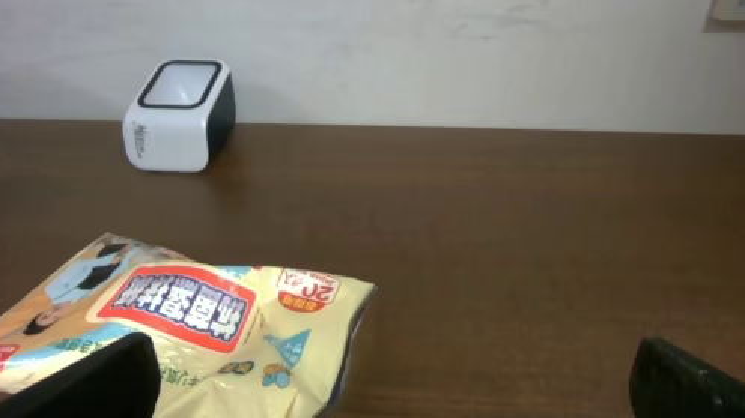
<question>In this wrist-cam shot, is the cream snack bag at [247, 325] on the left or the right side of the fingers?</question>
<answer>left</answer>
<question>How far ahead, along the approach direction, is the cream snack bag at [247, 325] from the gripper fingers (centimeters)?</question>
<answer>about 15.4 centimeters</answer>
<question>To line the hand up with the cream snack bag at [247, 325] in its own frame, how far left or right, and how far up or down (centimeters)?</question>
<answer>8.6 centimeters to the left and 12.6 centimeters down</answer>
